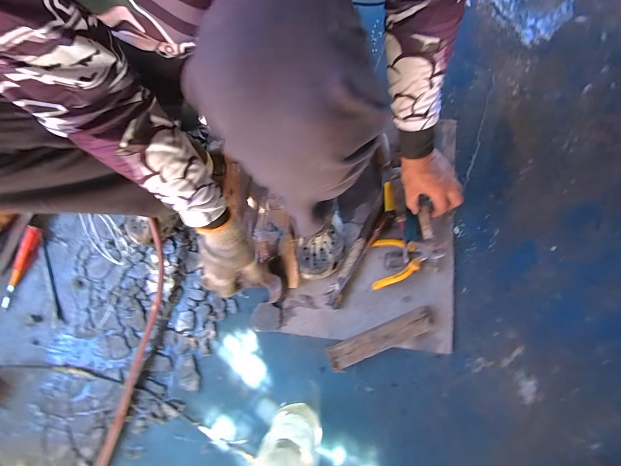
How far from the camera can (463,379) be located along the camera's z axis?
58.2 centimetres

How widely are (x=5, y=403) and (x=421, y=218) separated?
3.219 feet

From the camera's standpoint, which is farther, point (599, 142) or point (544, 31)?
point (544, 31)

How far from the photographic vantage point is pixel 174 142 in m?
0.352

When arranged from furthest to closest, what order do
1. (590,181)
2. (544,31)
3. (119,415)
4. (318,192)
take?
(544,31)
(590,181)
(119,415)
(318,192)

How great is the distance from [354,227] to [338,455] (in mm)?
469

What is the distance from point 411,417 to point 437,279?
0.292 metres

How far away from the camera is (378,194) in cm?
62.7

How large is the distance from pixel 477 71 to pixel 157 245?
0.885 meters

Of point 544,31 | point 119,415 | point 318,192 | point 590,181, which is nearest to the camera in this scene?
point 318,192

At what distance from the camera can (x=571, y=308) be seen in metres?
0.604

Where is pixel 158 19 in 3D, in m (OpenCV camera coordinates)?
(-0.136, -0.190, 0.249)

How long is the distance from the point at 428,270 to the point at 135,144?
0.556 m

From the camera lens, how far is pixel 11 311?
2.125 feet

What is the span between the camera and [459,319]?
0.605 m

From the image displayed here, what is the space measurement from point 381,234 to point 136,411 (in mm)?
639

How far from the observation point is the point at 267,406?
0.583m

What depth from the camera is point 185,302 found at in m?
0.625

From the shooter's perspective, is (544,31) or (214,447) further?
(544,31)

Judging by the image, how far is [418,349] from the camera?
59.1 cm

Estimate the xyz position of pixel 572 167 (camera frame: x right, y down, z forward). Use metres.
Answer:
(0.621, -0.154, 0.662)

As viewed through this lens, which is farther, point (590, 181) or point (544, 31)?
point (544, 31)

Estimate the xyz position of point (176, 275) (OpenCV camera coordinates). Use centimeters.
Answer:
(-30.9, 9.8, 64.9)
